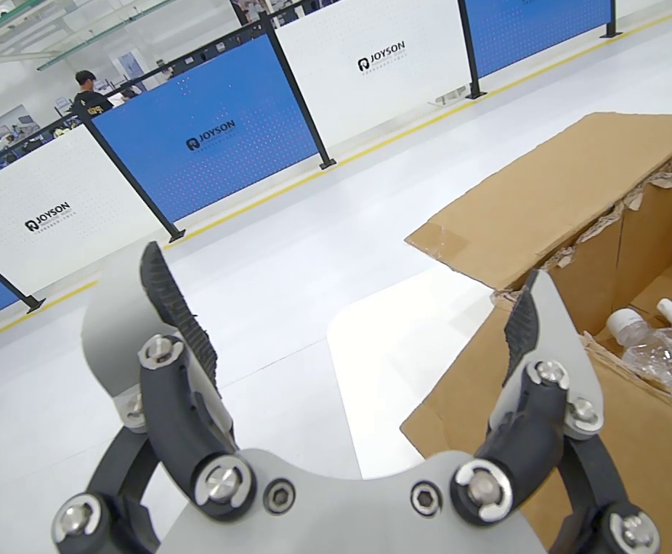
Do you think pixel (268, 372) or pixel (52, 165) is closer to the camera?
pixel (268, 372)
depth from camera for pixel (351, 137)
roughly 2.85m
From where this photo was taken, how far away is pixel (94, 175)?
roughly 2.60m
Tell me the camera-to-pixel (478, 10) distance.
roughly 2.44m
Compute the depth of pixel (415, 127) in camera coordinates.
roughly 2.75m
